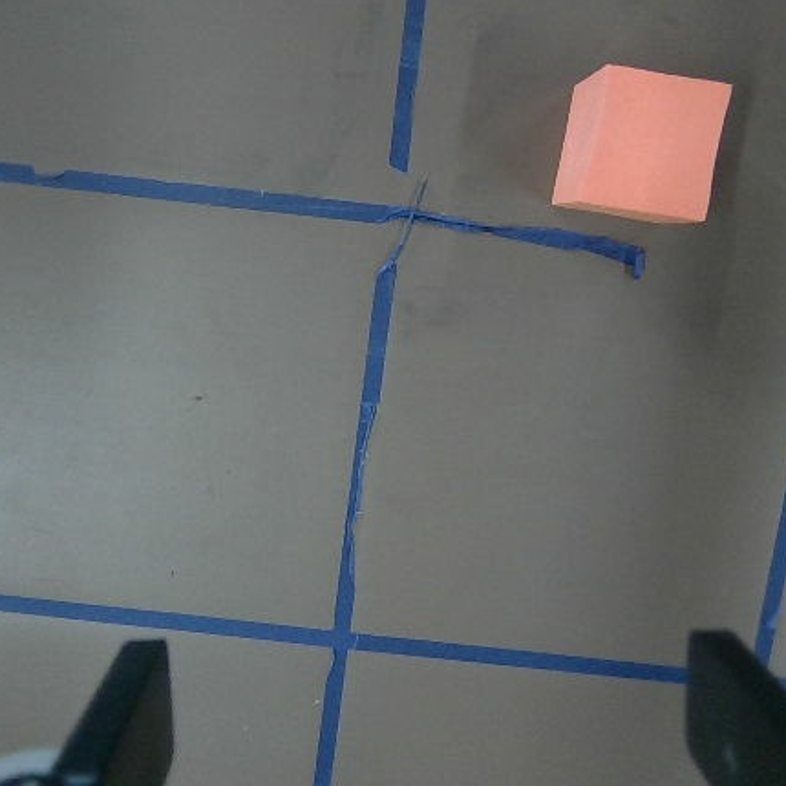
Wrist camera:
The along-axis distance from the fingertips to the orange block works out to 23.9 cm.
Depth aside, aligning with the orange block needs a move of 11.2 cm to the right and 12.3 cm up.
